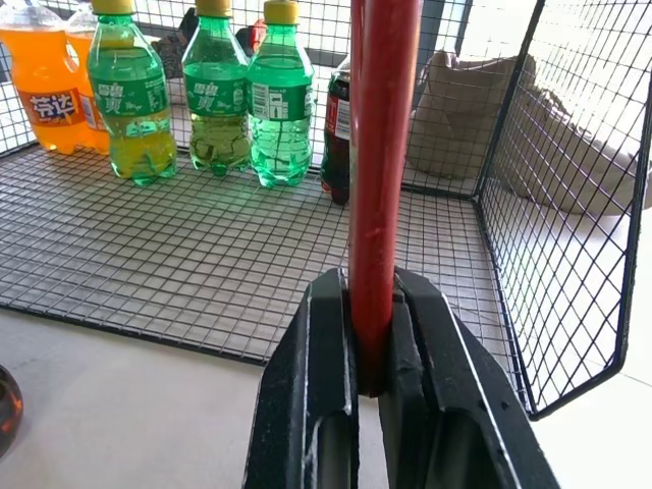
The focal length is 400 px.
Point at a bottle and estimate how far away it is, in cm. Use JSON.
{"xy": [279, 75], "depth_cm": 32.1}
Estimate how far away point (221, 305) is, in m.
0.25
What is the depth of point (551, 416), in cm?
20.4
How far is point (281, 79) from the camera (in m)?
0.32
